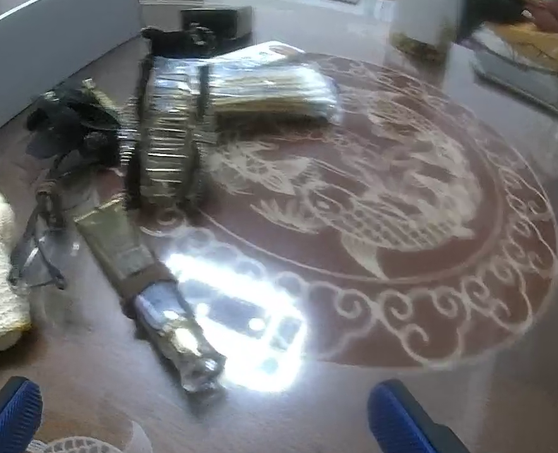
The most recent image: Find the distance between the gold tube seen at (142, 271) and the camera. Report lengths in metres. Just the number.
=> 0.178
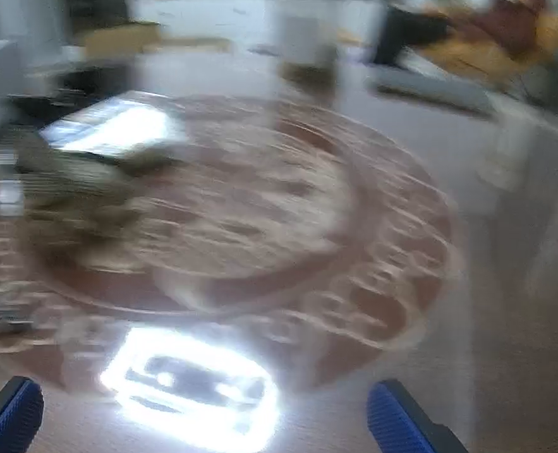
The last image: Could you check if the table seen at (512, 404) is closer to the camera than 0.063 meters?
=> no
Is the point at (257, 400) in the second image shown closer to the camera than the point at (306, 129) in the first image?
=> yes
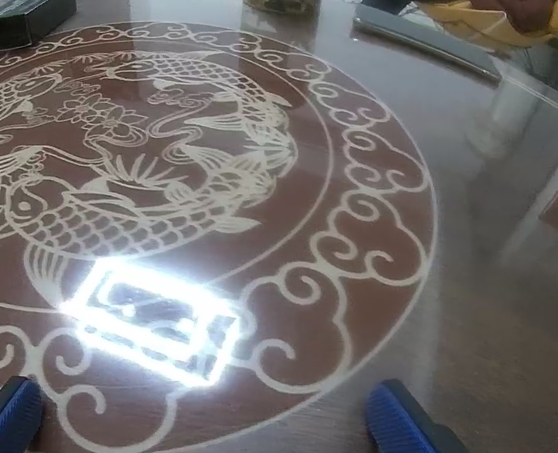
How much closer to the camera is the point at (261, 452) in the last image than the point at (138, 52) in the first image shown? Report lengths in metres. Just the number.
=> 0.302
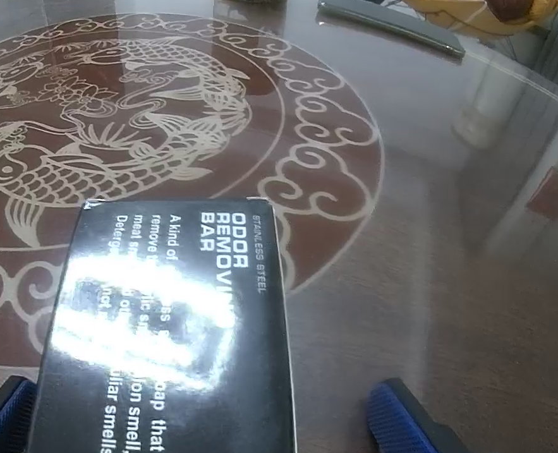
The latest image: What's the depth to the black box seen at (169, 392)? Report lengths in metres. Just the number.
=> 0.078
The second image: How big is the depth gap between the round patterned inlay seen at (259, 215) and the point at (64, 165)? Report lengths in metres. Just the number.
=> 0.051
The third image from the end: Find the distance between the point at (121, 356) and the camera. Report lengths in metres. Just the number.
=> 0.157
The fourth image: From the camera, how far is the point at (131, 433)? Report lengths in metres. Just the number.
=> 0.070
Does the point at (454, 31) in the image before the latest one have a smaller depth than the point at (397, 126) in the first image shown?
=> no
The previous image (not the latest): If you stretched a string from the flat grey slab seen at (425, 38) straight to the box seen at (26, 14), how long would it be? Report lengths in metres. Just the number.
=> 0.379
